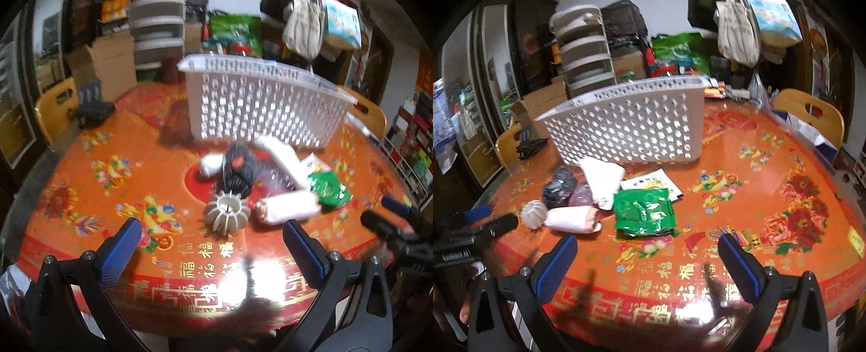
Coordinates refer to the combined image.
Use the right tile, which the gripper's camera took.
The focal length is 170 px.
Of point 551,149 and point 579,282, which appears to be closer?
point 579,282

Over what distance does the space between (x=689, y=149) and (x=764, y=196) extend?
0.418ft

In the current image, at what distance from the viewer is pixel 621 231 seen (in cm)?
18.8

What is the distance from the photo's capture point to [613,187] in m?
0.217

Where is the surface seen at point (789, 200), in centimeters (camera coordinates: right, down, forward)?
(19.4, 2.0, 16.6)

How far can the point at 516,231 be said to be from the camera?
210mm

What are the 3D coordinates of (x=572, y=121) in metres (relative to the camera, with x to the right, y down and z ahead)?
(-0.119, -0.101, 0.229)

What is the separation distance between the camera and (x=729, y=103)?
0.537 m

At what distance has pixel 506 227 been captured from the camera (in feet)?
0.408

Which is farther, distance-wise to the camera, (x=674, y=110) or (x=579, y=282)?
(x=674, y=110)

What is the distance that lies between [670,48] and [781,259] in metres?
1.294

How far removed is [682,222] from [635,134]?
137mm

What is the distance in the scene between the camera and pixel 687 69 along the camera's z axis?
0.928 m

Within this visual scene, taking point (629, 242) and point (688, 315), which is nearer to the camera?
point (688, 315)

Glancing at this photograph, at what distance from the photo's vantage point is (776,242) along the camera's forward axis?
0.132 metres

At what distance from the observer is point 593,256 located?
16.7cm

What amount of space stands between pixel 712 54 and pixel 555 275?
4.724 feet
